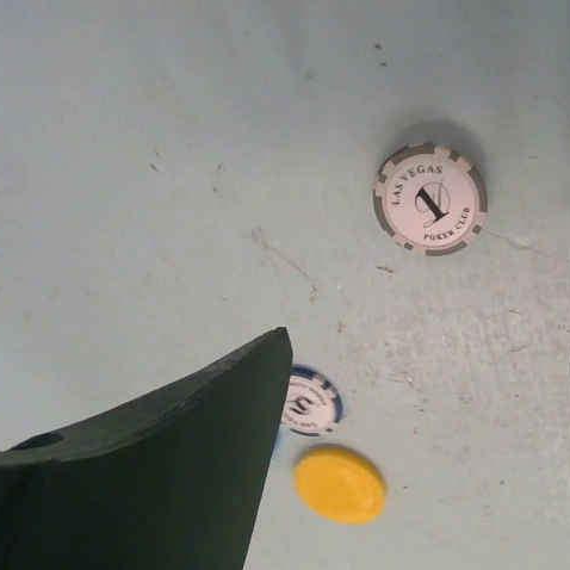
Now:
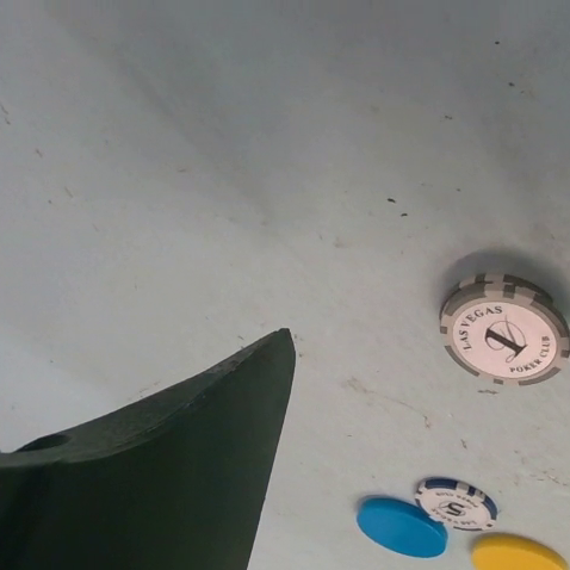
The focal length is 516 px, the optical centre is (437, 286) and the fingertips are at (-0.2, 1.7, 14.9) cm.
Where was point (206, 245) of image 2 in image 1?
[172, 35]
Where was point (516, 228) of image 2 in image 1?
[472, 107]
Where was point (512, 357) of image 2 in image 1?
[430, 222]
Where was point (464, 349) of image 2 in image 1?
[392, 204]
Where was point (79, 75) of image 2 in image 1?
out of view
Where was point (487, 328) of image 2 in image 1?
[421, 187]
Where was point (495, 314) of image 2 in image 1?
[434, 174]
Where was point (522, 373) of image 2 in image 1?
[433, 242]
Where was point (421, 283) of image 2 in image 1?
[372, 135]
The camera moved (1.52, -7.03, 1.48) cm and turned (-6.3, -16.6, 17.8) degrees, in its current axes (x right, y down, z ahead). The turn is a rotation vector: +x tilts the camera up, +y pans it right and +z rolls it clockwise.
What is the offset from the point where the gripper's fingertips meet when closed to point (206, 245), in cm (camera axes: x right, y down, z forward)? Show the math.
In image 1: (172, 35)
Lens distortion: small
Without the rotation = (172, 35) rotated by (6.3, 16.6, -17.8) degrees = (265, 63)
Disparity in y = 63 − 245 = -182 px
Pixels from centre = 63 − 286 = -223 px
Depth = (focal length × move down − pixels from centre × move ahead) / disparity = (516 × (-7.03) − (-223) × 1.48) / (-182) = (-3627.48 − (-330.04)) / (-182) = -3297.44 / (-182) = 18.1 cm
Right of the camera = (x − centre x) × depth / focal length = (206 − 437) × 18.1 / 516 = -8.1 cm
Down from the camera = (y − centre y) × depth / focal length = (245 − 286) × 18.1 / 516 = -1.4 cm
Offset = (right, down, depth) − fingertips = (-8.1, -1.4, 18.1) − (-0.2, 1.7, 14.9) = (-7.9, -3.1, 3.2) cm
Between the fingers? no
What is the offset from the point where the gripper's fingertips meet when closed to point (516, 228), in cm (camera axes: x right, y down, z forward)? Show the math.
In image 1: (472, 107)
Lens distortion: small
Without the rotation = (472, 107) rotated by (6.3, 16.6, -17.8) degrees = (559, 4)
Disparity in y = 4 − 228 = -224 px
Pixels from centre = 4 − 286 = -282 px
Depth = (focal length × move down − pixels from centre × move ahead) / disparity = (516 × (-7.03) − (-282) × 1.48) / (-224) = (-3627.48 − (-417.36)) / (-224) = -3210.12 / (-224) = 14.3 cm
Right of the camera = (x − centre x) × depth / focal length = (516 − 437) × 14.3 / 516 = 2.2 cm
Down from the camera = (y − centre y) × depth / focal length = (228 − 286) × 14.3 / 516 = -1.6 cm
Offset = (right, down, depth) − fingertips = (2.2, -1.6, 14.3) − (-0.2, 1.7, 14.9) = (2.4, -3.3, -0.6) cm
Between the fingers? no
